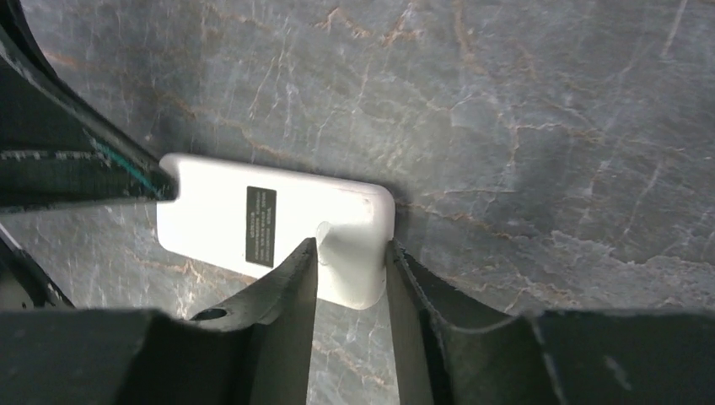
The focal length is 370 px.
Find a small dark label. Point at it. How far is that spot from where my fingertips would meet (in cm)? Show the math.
Where the fingertips would meet: pixel (351, 244), depth: about 15.0 cm
Small dark label: pixel (260, 224), depth: about 16.9 cm
Ahead = object depth - fingertip depth = 16.9 - 15.0 = 1.9 cm
Right of the fingertips: about -4.2 cm
Down from the fingertips: about -0.7 cm
Straight-line distance = sqrt(ahead^2 + right^2 + down^2) = sqrt(1.9^2 + (-4.2)^2 + (-0.7)^2) = 4.7 cm
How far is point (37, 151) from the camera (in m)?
0.153
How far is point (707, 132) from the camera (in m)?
0.114
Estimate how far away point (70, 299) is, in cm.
28.0
